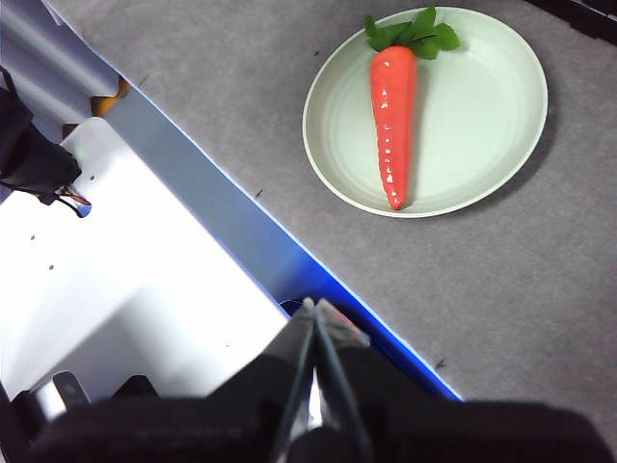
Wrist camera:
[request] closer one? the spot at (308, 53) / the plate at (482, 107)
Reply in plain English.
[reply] In this photo, of the spot at (308, 53) and the plate at (482, 107), the one closer to the camera is the plate at (482, 107).
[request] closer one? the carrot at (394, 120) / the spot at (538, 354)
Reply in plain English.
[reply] In this photo, of the carrot at (394, 120) and the spot at (538, 354), the one closer to the camera is the spot at (538, 354).
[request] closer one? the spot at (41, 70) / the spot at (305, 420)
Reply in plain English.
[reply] In this photo, of the spot at (41, 70) and the spot at (305, 420), the one closer to the camera is the spot at (305, 420).
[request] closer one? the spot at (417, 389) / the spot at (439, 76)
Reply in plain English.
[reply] In this photo, of the spot at (417, 389) and the spot at (439, 76), the one closer to the camera is the spot at (417, 389).
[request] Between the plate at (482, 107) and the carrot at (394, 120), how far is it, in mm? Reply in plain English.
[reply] distance from the carrot at (394, 120) to the plate at (482, 107) is roughly 77 mm
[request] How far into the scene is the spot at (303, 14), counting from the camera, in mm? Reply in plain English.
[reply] The z-distance from the camera to the spot at (303, 14) is 458 mm.
